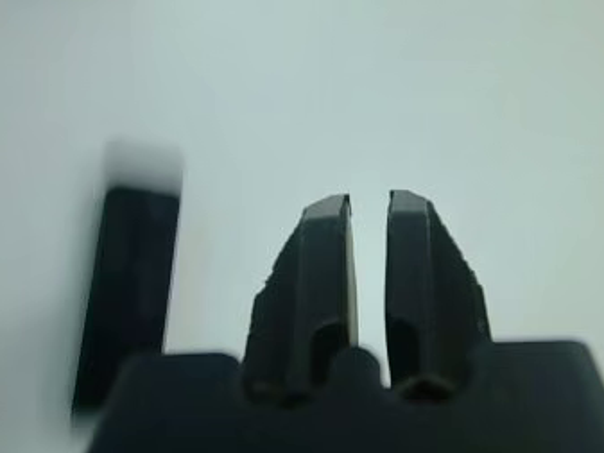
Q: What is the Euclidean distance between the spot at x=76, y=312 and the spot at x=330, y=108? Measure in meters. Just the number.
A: 0.139
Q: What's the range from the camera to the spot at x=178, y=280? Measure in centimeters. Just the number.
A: 22.1
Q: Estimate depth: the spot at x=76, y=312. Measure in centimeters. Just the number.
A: 20.8
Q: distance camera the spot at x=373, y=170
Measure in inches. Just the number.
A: 10.2
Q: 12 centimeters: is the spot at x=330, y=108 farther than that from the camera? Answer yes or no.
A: yes
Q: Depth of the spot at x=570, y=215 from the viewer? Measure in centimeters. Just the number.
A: 30.0
